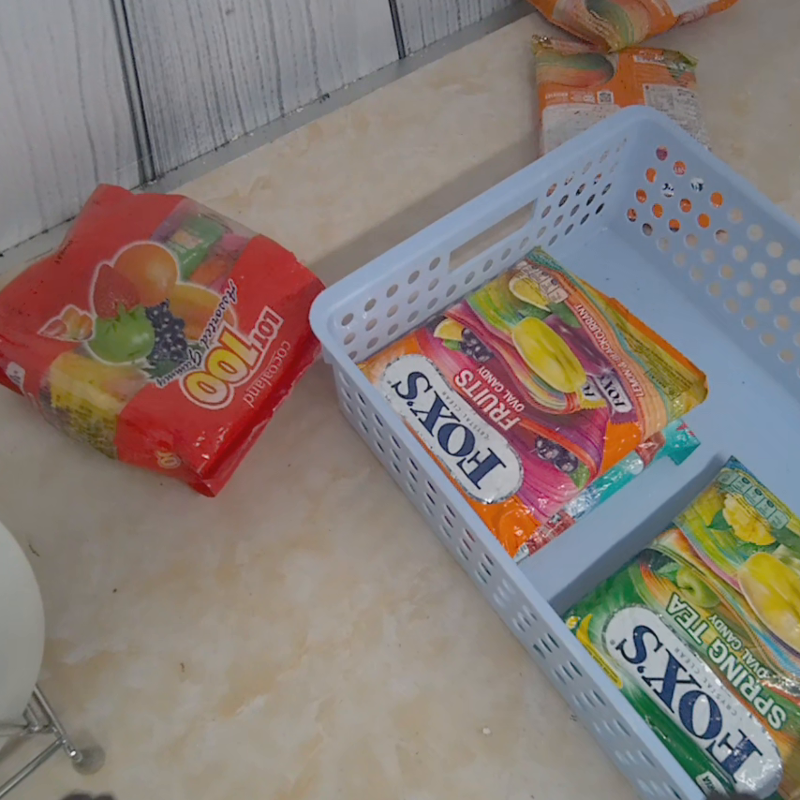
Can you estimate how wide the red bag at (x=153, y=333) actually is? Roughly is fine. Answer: 6 inches
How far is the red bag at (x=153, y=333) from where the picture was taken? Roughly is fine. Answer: 13 inches
